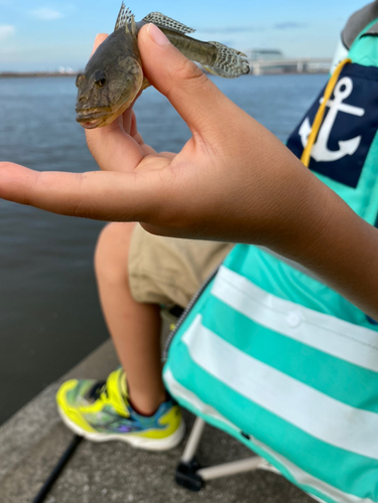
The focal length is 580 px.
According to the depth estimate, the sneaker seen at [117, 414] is 83.9 cm from the camera.
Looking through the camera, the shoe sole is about 82.9 cm away.
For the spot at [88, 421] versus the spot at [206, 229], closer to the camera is the spot at [206, 229].
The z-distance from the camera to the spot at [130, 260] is 76.5 cm.
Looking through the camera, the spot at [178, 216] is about 48.7 cm away.
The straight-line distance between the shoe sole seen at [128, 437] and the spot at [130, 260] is 26.4 cm.
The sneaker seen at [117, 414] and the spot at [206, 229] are 44.0 cm apart.
